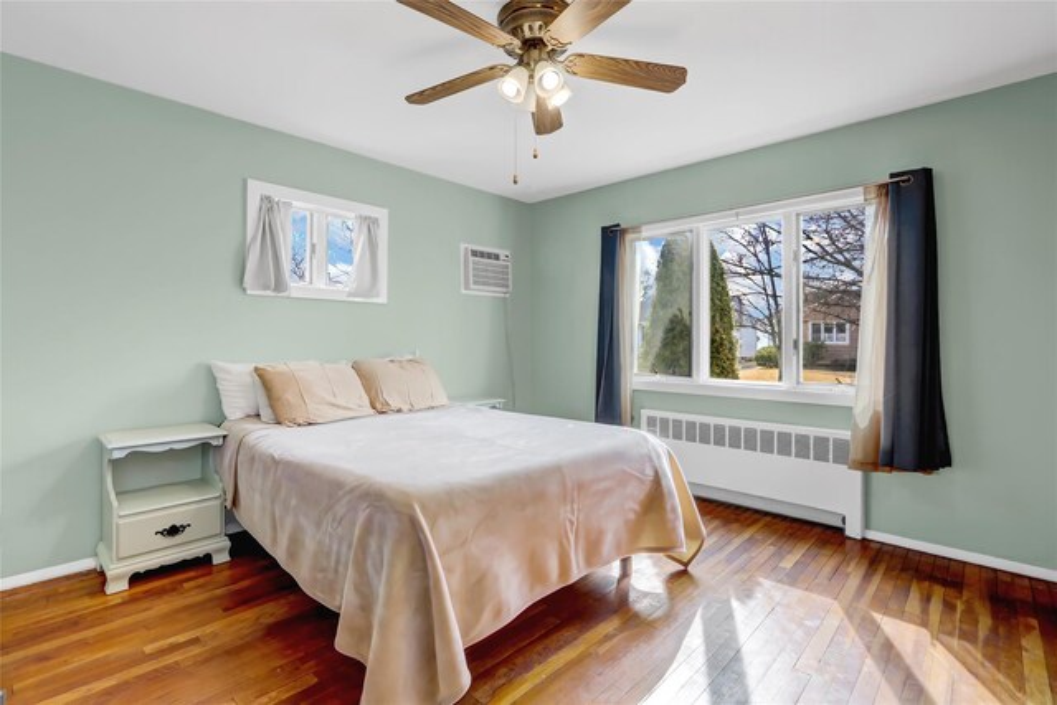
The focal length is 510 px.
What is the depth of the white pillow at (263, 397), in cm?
292.2
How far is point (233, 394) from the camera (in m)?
2.98
